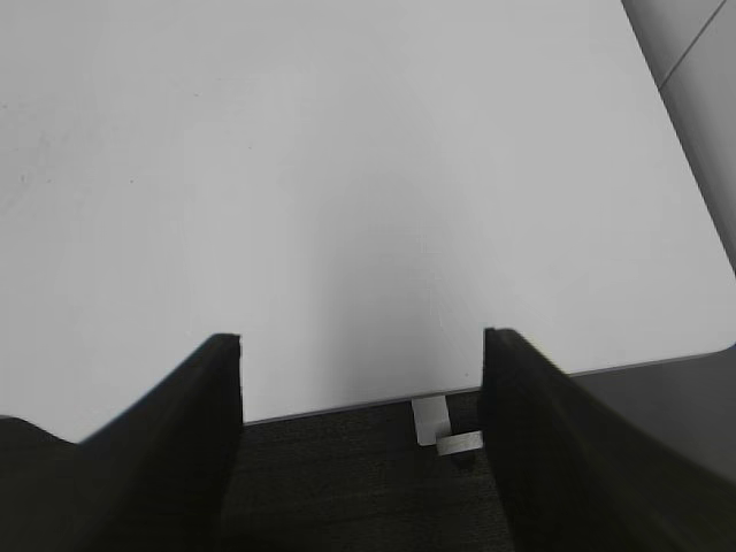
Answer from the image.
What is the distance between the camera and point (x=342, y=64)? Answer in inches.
15.8 inches
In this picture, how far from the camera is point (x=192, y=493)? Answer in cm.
8.9 centimeters
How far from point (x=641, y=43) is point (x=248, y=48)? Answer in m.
0.304 meters
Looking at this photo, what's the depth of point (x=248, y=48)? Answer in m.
0.406 meters
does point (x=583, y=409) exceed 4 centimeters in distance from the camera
Yes
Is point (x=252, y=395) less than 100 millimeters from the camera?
No
